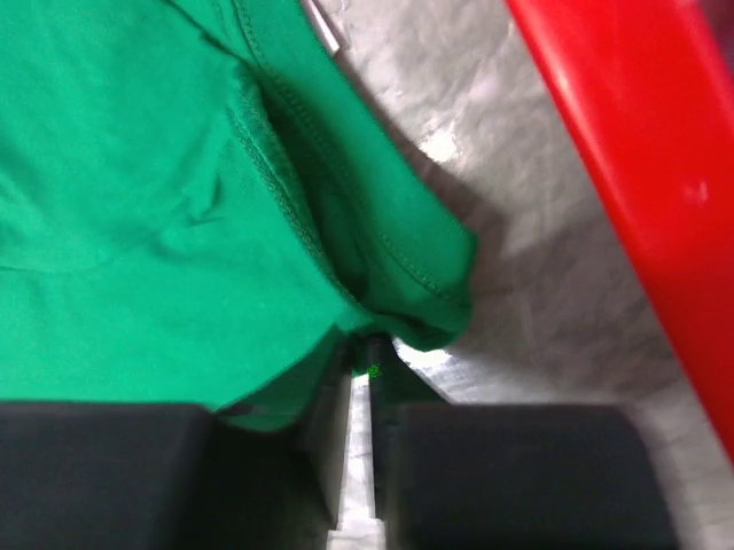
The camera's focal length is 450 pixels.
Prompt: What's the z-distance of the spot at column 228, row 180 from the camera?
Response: About 0.156 meters.

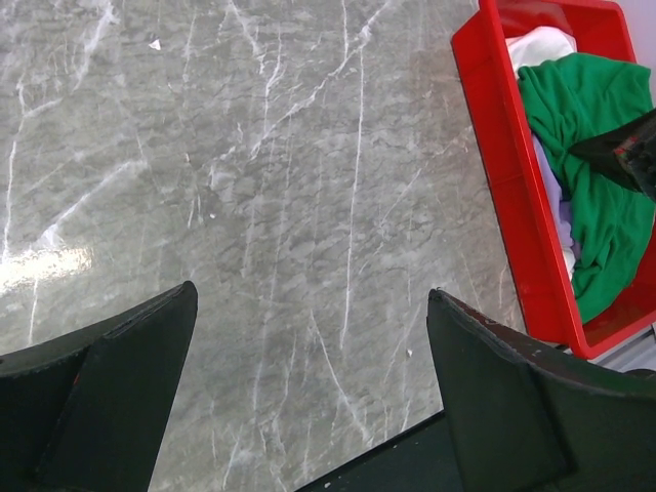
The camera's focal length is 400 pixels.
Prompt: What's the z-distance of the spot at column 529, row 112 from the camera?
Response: About 0.451 meters.

